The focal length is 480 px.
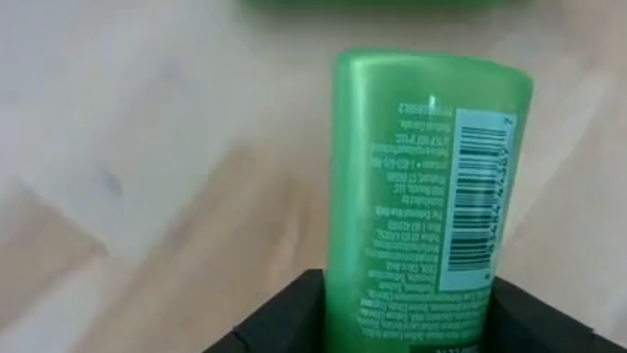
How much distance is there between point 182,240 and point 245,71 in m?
0.05

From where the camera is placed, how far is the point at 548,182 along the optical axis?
0.15 metres

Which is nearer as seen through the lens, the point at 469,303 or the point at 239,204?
the point at 469,303

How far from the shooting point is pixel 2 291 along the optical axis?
14.0 cm

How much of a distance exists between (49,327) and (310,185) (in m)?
0.09

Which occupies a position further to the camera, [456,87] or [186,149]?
[186,149]

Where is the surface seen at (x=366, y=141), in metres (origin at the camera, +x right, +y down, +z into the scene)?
(0.009, -0.006, 0.082)

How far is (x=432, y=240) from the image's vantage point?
0.263 ft

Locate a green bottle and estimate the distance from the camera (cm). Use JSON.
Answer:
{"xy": [416, 234], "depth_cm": 8.0}

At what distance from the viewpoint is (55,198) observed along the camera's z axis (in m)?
0.14

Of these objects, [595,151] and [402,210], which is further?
[595,151]

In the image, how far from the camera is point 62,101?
0.14 m

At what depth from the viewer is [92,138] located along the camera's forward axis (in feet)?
0.47

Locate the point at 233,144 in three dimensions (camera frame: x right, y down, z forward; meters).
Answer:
(-0.023, -0.009, 0.146)

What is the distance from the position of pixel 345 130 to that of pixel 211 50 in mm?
77

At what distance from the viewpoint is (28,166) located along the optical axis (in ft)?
0.47

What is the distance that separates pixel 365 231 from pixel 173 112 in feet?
0.28

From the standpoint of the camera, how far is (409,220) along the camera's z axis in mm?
81
